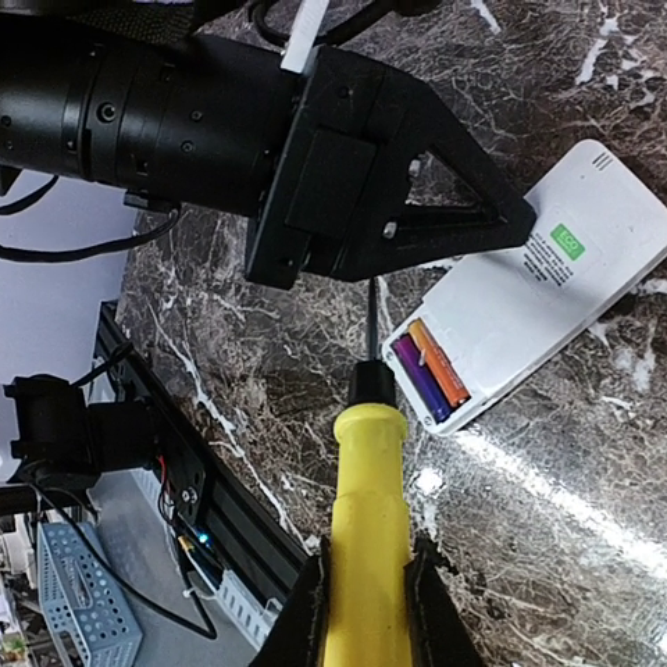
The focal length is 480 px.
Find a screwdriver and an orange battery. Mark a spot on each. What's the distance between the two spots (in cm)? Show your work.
Screwdriver: pixel (367, 635), depth ≈ 6.6 cm
Orange battery: pixel (438, 361), depth ≈ 20.6 cm
Offset across the image ≈ 4.8 cm
Depth offset = 20.6 − 6.6 = 14.0 cm
Total distance = √(offset across the image² + depth offset²) = √(4.8² + 14.0²) = 14.8 cm
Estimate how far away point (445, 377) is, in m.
0.203
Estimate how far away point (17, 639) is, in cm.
200.6
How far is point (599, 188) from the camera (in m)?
0.157
